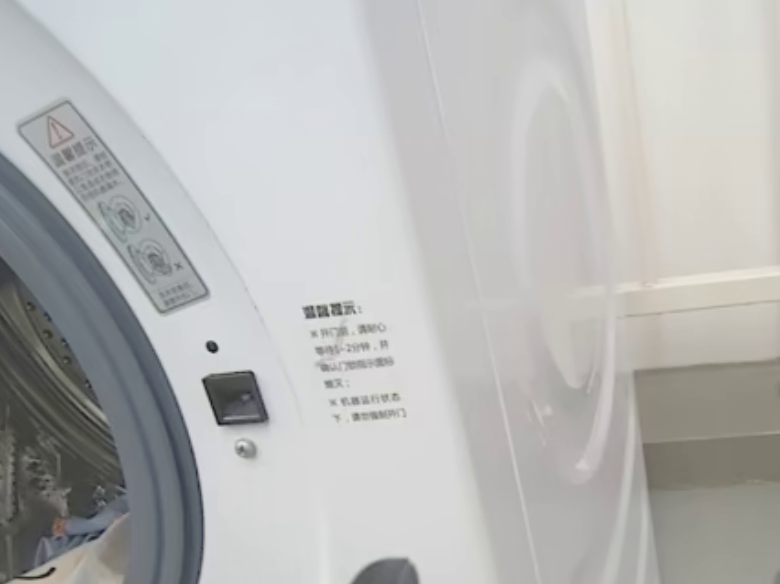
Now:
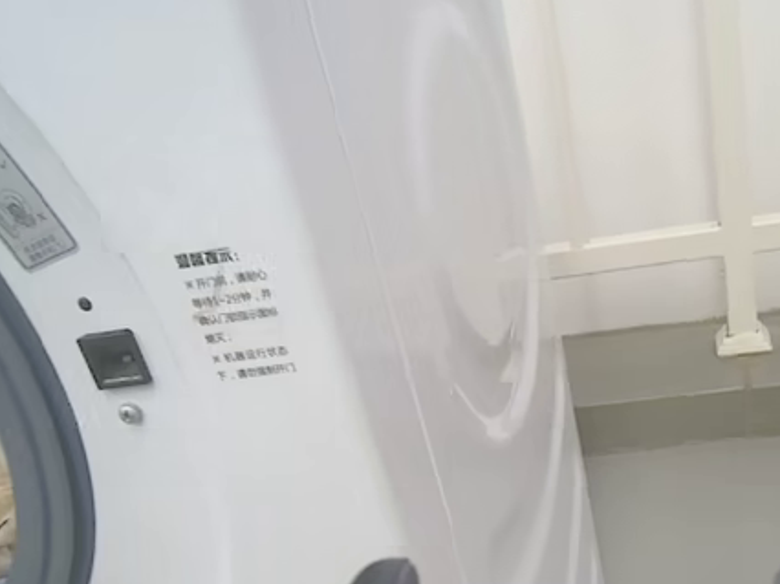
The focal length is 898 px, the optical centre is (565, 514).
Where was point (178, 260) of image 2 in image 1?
[305, 311]
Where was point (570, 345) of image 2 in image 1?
[639, 381]
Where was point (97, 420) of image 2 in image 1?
[214, 453]
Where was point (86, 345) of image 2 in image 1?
[210, 384]
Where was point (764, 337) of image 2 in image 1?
out of view
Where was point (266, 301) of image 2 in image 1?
[384, 351]
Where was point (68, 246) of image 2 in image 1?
[201, 293]
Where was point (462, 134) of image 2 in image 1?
[555, 187]
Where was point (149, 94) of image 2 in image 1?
[290, 159]
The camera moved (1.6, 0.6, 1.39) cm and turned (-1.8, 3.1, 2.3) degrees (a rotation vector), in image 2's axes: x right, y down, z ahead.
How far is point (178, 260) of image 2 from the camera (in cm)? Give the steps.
In image 1: (305, 311)
Lens distortion: small
Without the rotation = (305, 311) rotated by (1.8, -3.1, -2.3) degrees = (240, 289)
Shift in x = 240 − 178 = 62 px
Pixels from centre = 240 − 565 = -325 px
Depth = (focal length × move right − pixels from centre × move ahead) / shift = (898 × 1.6 − (-325) × 1.39) / 62 = (1436.8 − (-451.75)) / 62 = 1888.55 / 62 = 30.5 cm
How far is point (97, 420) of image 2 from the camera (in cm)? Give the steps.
In image 1: (214, 453)
Lens distortion: small
Without the rotation = (214, 453) rotated by (1.8, -3.1, -2.3) degrees = (153, 438)
Shift in x = 153 − 97 = 56 px
Pixels from centre = 153 − 565 = -412 px
Depth = (focal length × move right − pixels from centre × move ahead) / shift = (898 × 1.6 − (-412) × 1.39) / 56 = (1436.8 − (-572.68)) / 56 = 2009.48 / 56 = 35.9 cm
